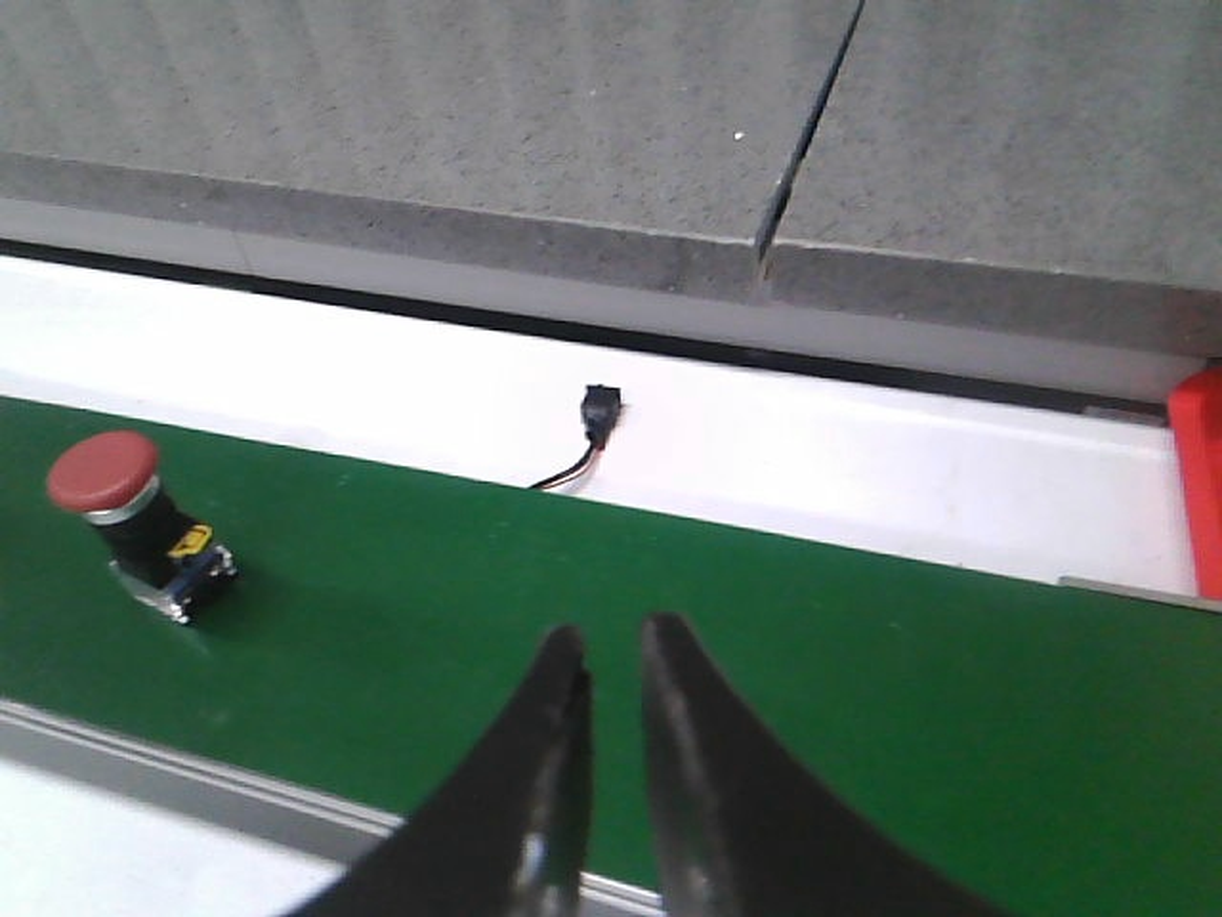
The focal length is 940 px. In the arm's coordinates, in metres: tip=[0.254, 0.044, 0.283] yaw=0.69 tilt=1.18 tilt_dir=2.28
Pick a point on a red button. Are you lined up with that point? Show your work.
Red button: at (104, 469)
Spot straight below the gripper: (629, 694)
Error right in the image: about -0.188 m
Error up in the image: about 0.175 m
Image right, in the arm's axes = (cos(yaw), sin(yaw)) = (cos(0.69), sin(0.69)) = (0.771, 0.637)
Image up, in the arm's axes = (-sin(yaw), cos(yaw)) = (-0.637, 0.771)
Move = error right * image right + error up * image up = -0.188 * (0.771, 0.637) + 0.175 * (-0.637, 0.771) = (-0.256, 0.015) m
New position = tip + move = (0.254, 0.044) + (-0.256, 0.015) = (-0.002, 0.059) m
Length of the move = sqrt((-0.256)^2 + 0.015^2) = 0.256 m
Lined up (within 0.02 m)? 0.256 >= 0.02, so no
